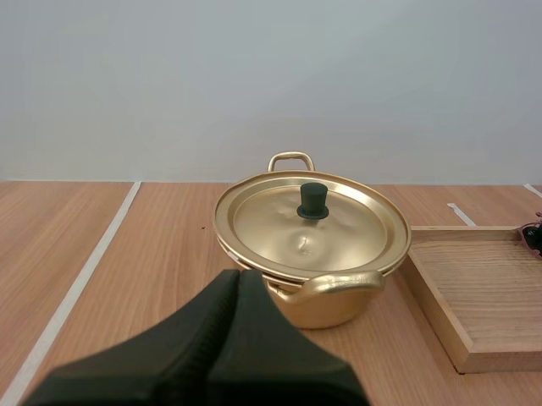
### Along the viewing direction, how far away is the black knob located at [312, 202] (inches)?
10.8 in.

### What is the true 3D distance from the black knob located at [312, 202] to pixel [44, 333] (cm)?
24.0 cm.

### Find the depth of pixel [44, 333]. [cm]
26.1 cm.

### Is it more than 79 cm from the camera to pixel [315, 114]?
No.

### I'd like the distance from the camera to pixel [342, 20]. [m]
0.392 m.

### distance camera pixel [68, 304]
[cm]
28.7 cm.

